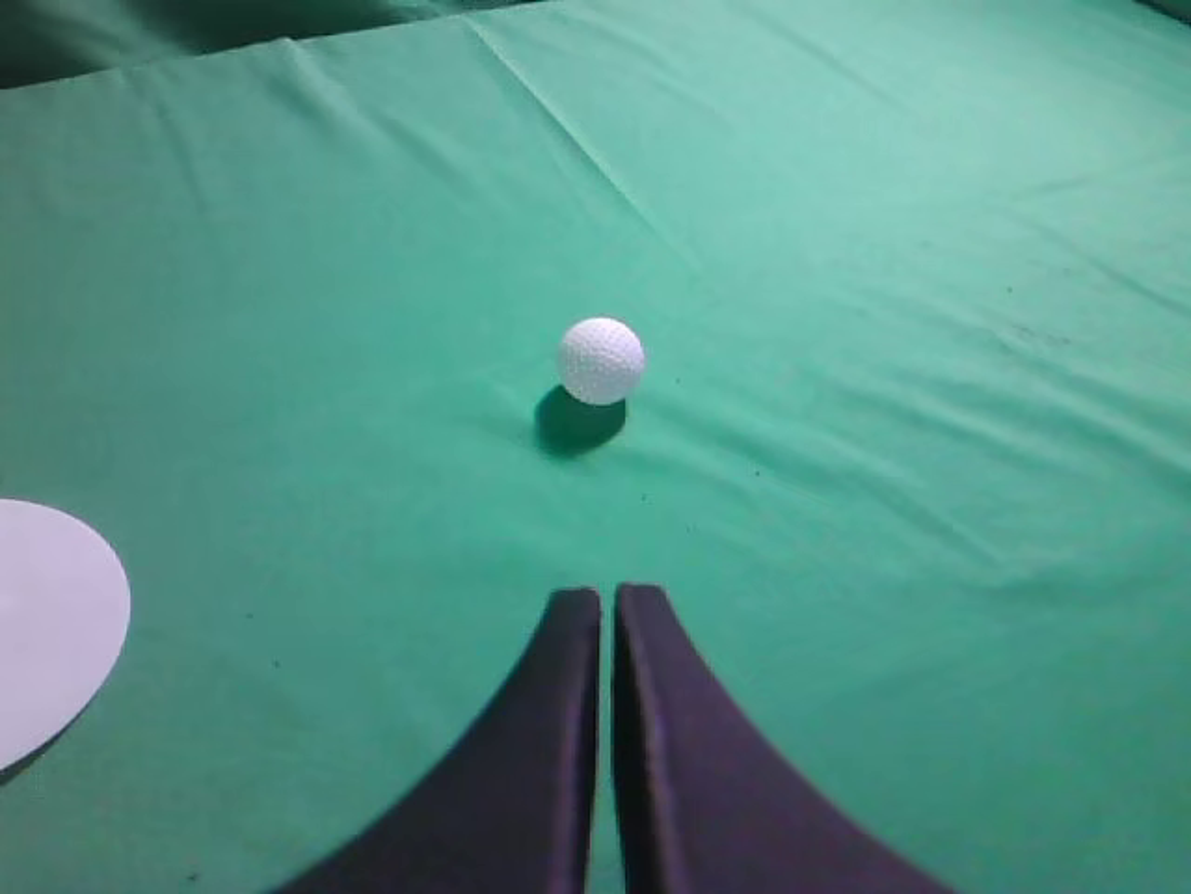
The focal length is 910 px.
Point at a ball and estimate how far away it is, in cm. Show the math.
Position in the image: (602, 354)
Endpoints: (601, 319), (601, 405)
Apparent size = 405 - 319 = 86 px
Real size ~ 3.9 cm
Distance = focal length * real size / apparent size = 910 * 3.9 / 86 = 41.3 cm
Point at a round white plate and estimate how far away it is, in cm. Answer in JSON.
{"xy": [64, 585], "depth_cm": 34.5}
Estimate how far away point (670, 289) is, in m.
0.491
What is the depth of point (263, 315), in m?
0.460
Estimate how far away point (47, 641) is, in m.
0.329
